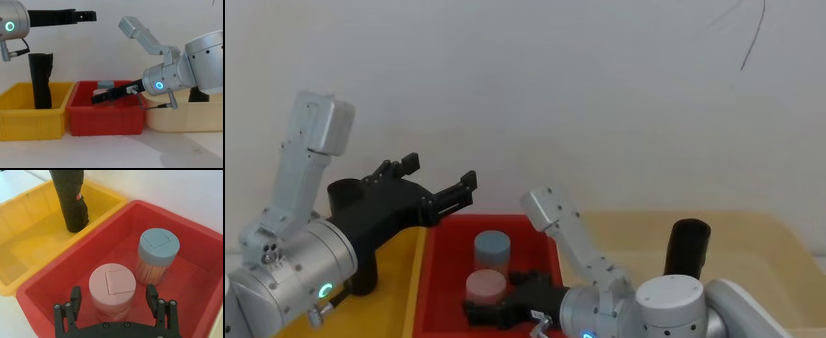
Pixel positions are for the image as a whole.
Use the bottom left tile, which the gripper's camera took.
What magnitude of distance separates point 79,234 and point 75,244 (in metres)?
0.019

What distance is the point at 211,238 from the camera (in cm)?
22.6

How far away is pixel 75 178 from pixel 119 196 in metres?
0.100

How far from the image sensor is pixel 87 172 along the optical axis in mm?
342

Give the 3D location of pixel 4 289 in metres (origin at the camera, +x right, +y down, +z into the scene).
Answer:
(-0.125, 0.041, 0.175)

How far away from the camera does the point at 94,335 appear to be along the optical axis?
0.347 ft

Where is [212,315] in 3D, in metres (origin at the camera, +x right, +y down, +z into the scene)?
(0.098, 0.060, 0.152)

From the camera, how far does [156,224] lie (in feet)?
0.889

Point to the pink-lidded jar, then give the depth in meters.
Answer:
(112, 286), 0.153 meters

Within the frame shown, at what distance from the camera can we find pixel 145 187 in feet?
0.922

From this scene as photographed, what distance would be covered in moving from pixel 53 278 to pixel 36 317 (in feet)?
0.181

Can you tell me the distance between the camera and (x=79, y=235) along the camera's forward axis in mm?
218

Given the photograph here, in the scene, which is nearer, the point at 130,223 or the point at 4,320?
the point at 4,320

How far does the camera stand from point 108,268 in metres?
0.166

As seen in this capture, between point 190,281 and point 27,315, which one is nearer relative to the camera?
point 27,315

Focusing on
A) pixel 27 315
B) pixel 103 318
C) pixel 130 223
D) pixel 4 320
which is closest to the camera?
pixel 27 315

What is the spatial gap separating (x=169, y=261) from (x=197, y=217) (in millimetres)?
116

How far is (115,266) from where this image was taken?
0.552 feet
